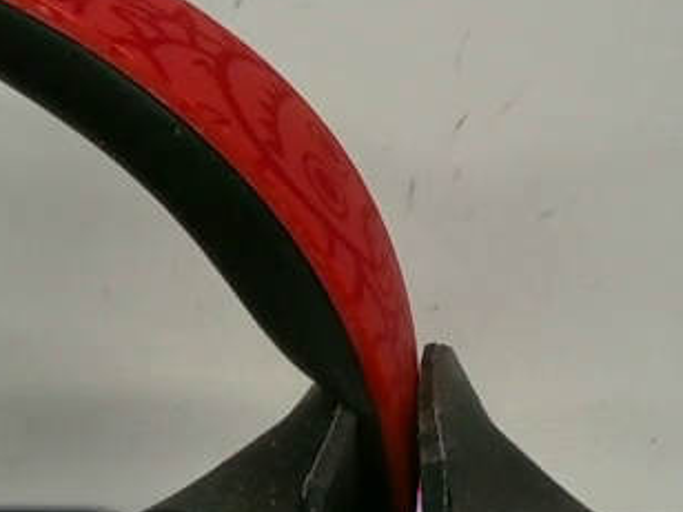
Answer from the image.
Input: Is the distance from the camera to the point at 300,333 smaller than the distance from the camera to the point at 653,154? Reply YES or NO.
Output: YES.
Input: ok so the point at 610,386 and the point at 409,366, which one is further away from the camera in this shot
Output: point at 610,386
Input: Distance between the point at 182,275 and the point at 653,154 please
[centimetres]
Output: 22.8
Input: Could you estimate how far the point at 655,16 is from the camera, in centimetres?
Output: 43.3
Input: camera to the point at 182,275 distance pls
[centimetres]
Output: 39.1
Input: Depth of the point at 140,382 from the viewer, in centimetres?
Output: 37.7
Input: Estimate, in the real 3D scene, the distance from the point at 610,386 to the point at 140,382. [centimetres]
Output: 20.3
